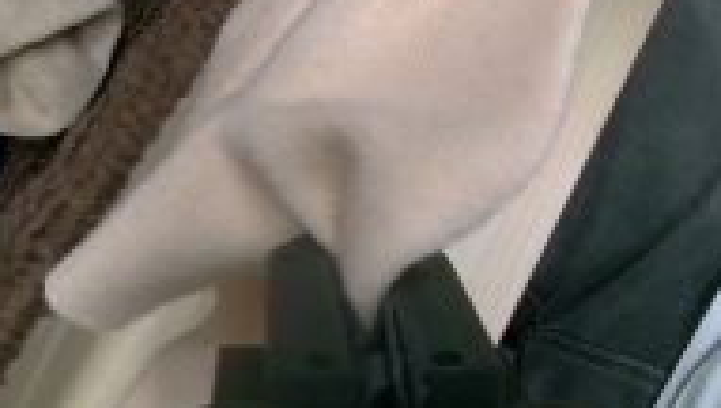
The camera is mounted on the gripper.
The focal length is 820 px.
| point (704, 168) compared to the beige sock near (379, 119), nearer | beige sock near (379, 119) |
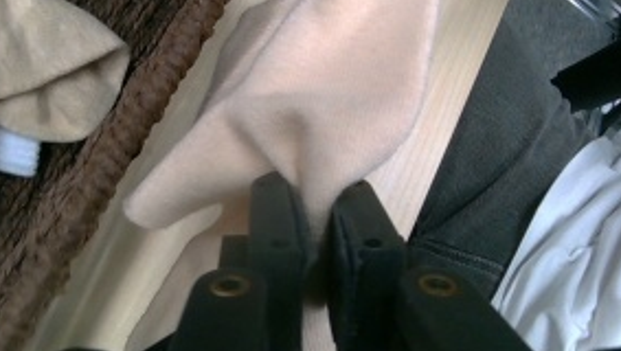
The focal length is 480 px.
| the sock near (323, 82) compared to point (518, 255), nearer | sock near (323, 82) |
